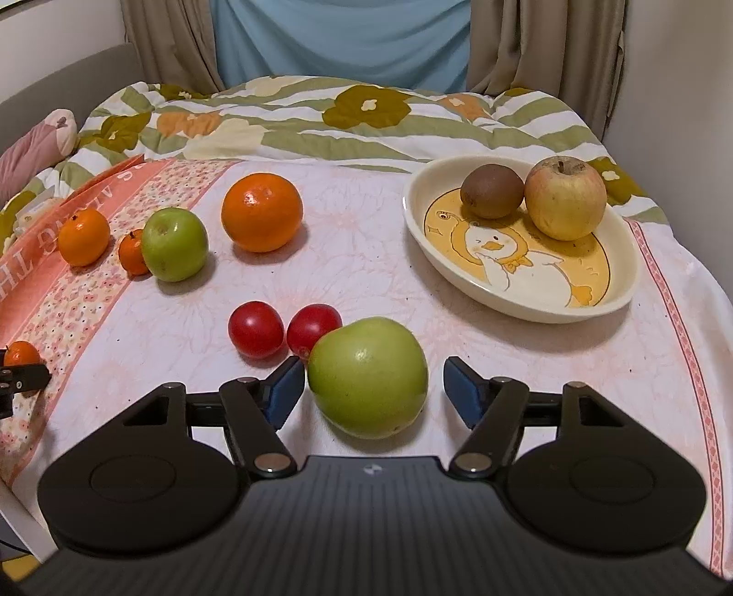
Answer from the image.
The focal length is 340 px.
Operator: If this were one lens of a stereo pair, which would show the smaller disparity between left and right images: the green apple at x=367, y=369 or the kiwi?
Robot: the kiwi
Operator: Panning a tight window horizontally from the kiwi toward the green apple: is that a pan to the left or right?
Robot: left
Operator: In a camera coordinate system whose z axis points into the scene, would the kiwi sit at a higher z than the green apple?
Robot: yes
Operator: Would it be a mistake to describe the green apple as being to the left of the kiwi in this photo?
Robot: no
